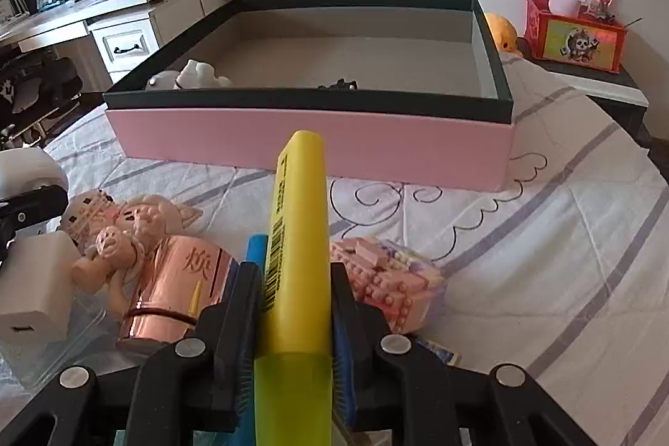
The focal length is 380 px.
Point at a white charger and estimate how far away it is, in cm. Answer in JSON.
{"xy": [28, 310], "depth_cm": 12.1}
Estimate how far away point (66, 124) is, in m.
1.896
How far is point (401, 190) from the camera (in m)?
0.218
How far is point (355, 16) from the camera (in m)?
0.387
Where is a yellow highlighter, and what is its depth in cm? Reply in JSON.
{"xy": [294, 377], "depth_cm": 8.5}
